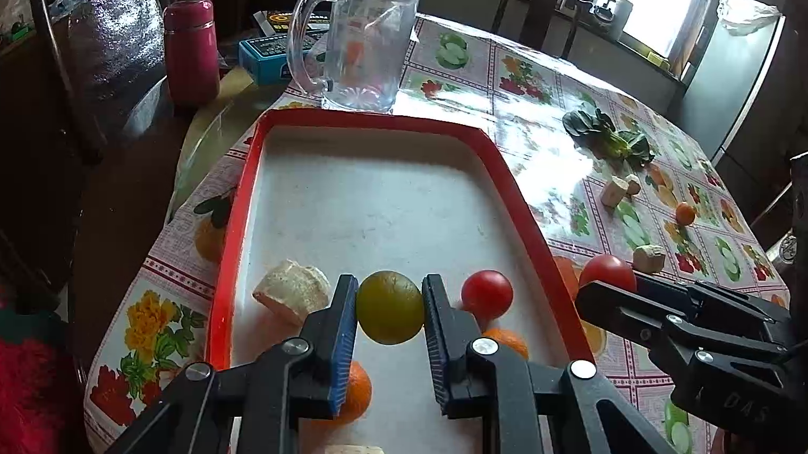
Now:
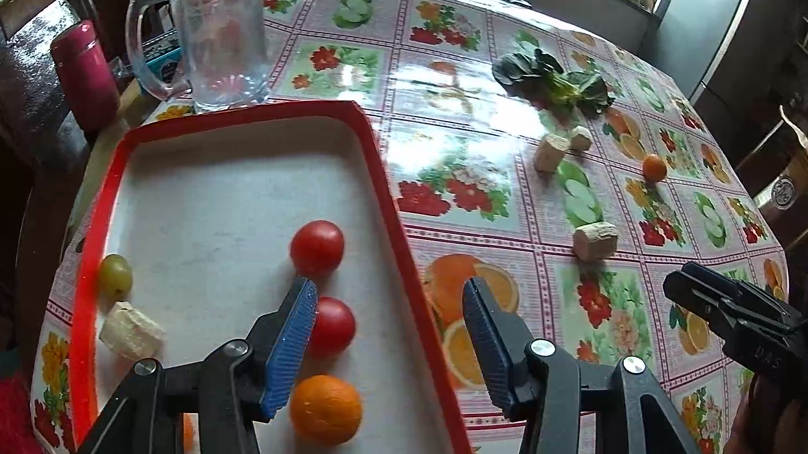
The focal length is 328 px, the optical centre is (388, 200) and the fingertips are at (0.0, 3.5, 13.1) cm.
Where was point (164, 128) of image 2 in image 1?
[303, 116]
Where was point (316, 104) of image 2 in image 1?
[448, 125]
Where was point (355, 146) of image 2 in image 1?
[478, 165]
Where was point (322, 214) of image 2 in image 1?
[460, 213]
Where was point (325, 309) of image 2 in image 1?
[492, 279]
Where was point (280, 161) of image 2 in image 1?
[415, 166]
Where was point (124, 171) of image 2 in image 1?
[262, 147]
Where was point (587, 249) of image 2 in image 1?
[645, 262]
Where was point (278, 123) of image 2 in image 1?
[413, 134]
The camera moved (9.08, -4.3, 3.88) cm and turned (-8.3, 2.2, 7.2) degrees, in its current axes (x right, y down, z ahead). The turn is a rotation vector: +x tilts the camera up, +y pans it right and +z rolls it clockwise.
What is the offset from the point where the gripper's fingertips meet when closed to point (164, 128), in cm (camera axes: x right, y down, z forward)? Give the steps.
In image 1: (303, 116)
Lens distortion: too large to triangulate
Depth ≈ 21.7 cm
Right of the camera ≈ -18.2 cm
Down from the camera ≈ -5.8 cm
From the fingertips = (right, down, depth) - fingertips = (-18.2, -5.8, 21.7) - (0.0, 3.5, 13.1) = (-18.2, -9.3, 8.6) cm
Between the fingers? no
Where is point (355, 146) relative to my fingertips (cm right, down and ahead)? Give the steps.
In image 1: (478, 165)
Lens distortion: small
With the camera's turn undone = (478, 165) rotated by (8.3, -2.2, -7.2) degrees = (459, 106)
Disparity in x = 459 - 355 = 104 px
Pixels from centre = 459 - 388 = 71 px
Depth = (focal length * move right - pixels from centre * move ahead) / disparity = (328 * 9.08 - 71 * 3.88) / 104 = (2978.24 - 275.48) / 104 = 2702.76 / 104 = 26.0 cm
Right of the camera = (x - centre x) * depth / focal length = (355 - 388) * 26.0 / 328 = -2.6 cm
Down from the camera = (y - centre y) * depth / focal length = (146 - 200) * 26.0 / 328 = -4.3 cm
From the fingertips = (right, down, depth) - fingertips = (-2.6, -4.3, 26.0) - (0.0, 3.5, 13.1) = (-2.6, -7.8, 12.9) cm
Between the fingers? no
